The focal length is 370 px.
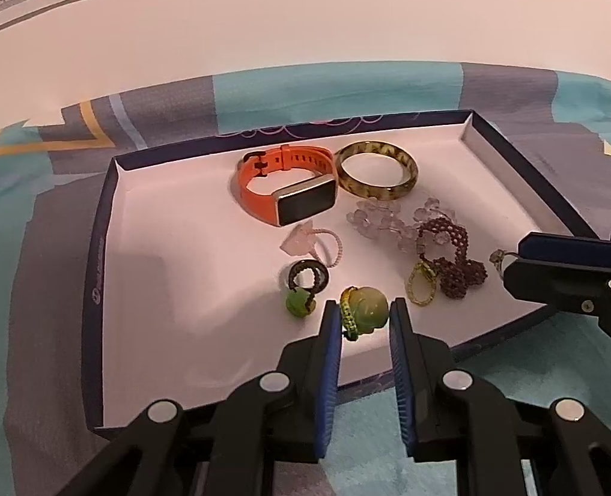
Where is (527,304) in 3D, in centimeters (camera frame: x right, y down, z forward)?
(13.2, 3.7, 19.2)

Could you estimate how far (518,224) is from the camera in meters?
0.236

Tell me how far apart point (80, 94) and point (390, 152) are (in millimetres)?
280

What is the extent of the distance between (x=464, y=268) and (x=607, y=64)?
50.9 cm

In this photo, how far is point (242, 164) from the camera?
0.808 ft

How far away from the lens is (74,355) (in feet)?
0.560

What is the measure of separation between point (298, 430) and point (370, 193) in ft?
0.639

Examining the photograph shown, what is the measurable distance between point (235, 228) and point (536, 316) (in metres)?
0.183

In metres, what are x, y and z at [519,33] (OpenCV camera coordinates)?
(0.245, -0.252, 0.326)

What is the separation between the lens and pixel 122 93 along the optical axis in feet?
0.896

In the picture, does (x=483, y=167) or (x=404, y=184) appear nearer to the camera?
(x=404, y=184)

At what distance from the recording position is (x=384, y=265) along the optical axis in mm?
213

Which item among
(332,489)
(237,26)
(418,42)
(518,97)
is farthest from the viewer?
(518,97)

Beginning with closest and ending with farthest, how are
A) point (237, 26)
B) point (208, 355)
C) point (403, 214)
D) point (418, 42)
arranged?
point (208, 355) < point (403, 214) < point (237, 26) < point (418, 42)

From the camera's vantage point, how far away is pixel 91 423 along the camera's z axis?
0.399 feet

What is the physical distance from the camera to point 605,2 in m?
0.296

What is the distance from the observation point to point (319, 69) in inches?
12.11

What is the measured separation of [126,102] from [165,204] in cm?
11.1

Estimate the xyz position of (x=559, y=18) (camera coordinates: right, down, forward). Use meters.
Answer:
(0.310, -0.287, 0.315)

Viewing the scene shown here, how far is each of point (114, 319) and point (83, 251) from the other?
0.230 ft

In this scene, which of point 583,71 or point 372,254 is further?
point 583,71

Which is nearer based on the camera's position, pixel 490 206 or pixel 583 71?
pixel 490 206

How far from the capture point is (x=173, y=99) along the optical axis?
282 mm
